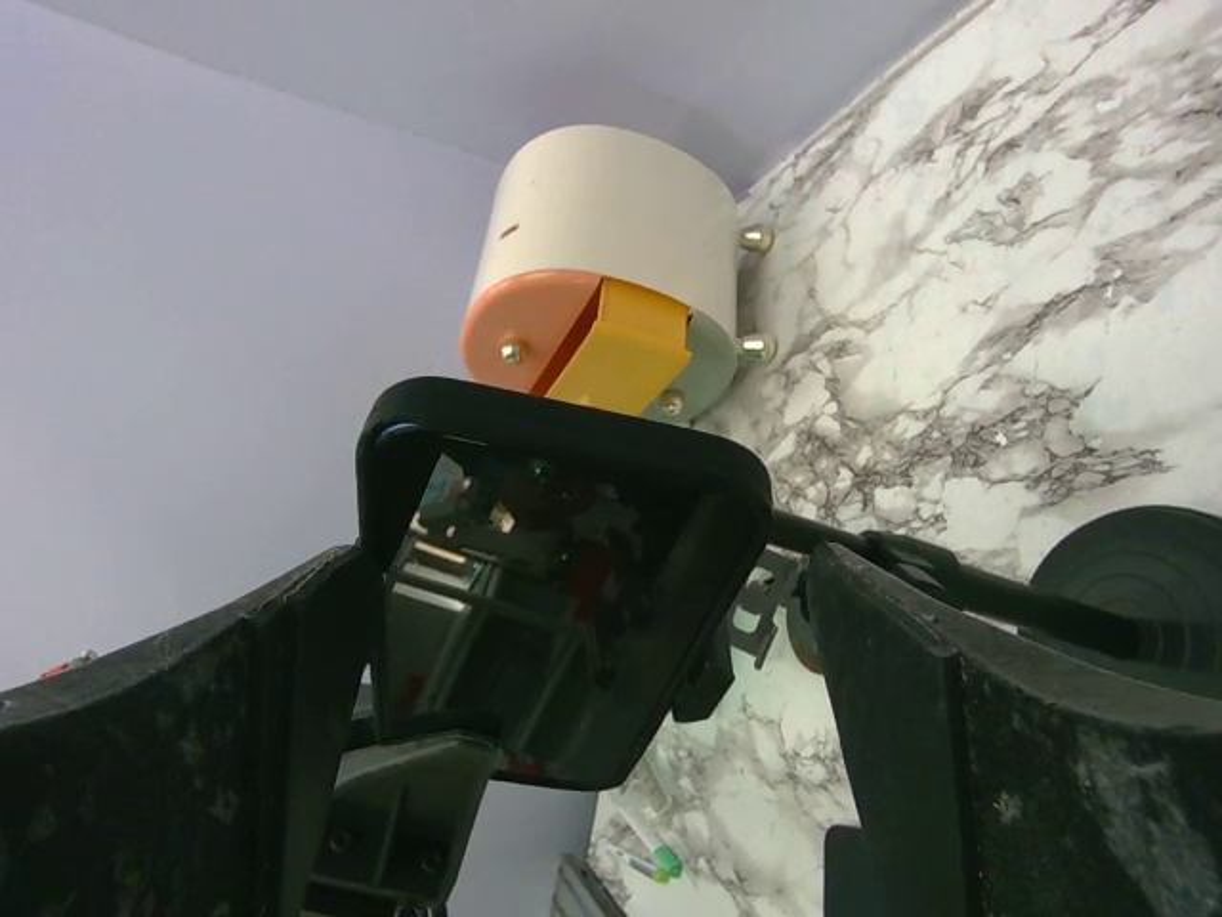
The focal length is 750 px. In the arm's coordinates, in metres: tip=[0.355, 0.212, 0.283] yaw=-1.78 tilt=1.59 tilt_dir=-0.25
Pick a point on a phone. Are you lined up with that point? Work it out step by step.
Phone: pixel (554, 593)
Spot straight below the gripper: (587, 562)
Error right in the picture: about -0.014 m
Error up in the picture: about 0.000 m
Picture right, in the arm's axes = (cos(yaw), sin(yaw)) = (cos(-1.78), sin(-1.78)) = (-0.208, -0.978)
Picture up, in the arm's axes = (-sin(yaw), cos(yaw)) = (0.978, -0.208)
Move = error right * picture right + error up * picture up = -0.014 * (-0.208, -0.978) + 0.000 * (0.978, -0.208) = (0.003, 0.014) m
Goal = tip + move = (0.355, 0.212) + (0.003, 0.014) = (0.358, 0.226) m
Distance to move = sqrt(0.003^2 + 0.014^2) = 0.014 m
Lined up (within 0.02 m)? 0.014 < 0.02, so yes
